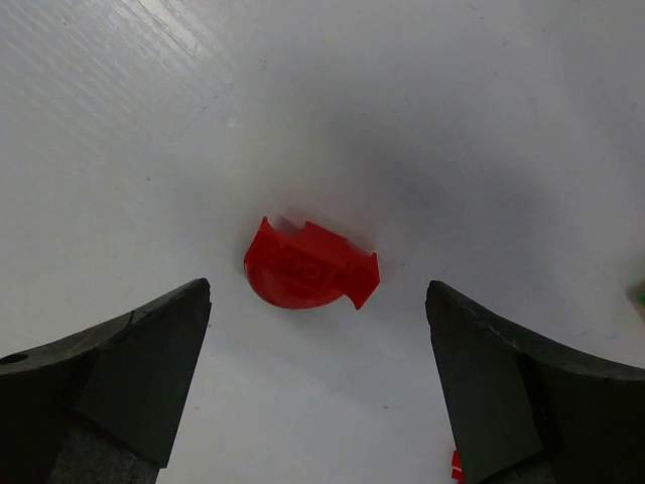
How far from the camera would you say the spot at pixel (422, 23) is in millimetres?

115

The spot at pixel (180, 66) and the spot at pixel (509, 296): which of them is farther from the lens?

spot at pixel (509, 296)

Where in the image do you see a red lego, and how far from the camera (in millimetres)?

(310, 267), 143 mm

